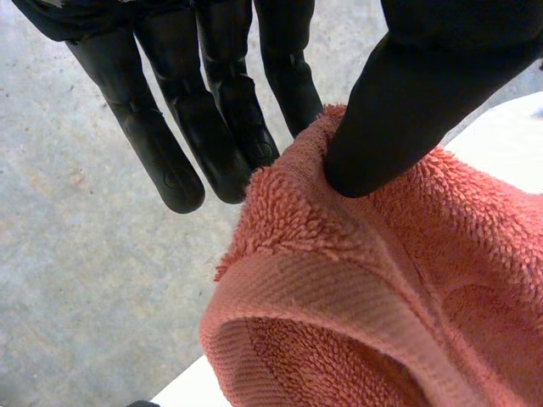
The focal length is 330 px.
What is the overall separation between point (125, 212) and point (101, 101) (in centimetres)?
20.7

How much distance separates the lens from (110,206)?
1.994 ft

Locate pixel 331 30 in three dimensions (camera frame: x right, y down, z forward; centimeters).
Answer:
(13.1, -39.0, 73.5)

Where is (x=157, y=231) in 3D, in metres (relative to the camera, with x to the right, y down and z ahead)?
(-0.218, 0.047, 0.632)

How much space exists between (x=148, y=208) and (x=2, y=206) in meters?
0.232

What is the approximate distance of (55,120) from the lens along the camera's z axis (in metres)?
0.580

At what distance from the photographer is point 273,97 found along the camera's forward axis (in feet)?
2.292

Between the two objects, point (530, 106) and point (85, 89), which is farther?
point (530, 106)

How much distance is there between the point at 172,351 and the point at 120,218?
0.275m

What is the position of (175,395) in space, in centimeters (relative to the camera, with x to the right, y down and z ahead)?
(-17.2, 33.6, 58.5)

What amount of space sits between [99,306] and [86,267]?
7.6cm

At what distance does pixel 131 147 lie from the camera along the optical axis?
0.618 m

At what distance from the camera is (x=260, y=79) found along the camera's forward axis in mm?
689

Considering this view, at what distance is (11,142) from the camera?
1.840 ft

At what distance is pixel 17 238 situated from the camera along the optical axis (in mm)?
565

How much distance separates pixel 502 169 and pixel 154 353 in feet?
2.308

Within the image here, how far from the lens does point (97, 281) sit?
0.602m

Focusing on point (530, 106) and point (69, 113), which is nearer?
point (69, 113)

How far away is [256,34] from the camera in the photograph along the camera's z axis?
27.00 inches

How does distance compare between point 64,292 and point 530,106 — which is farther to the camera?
point 530,106

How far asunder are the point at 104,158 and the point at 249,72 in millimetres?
331
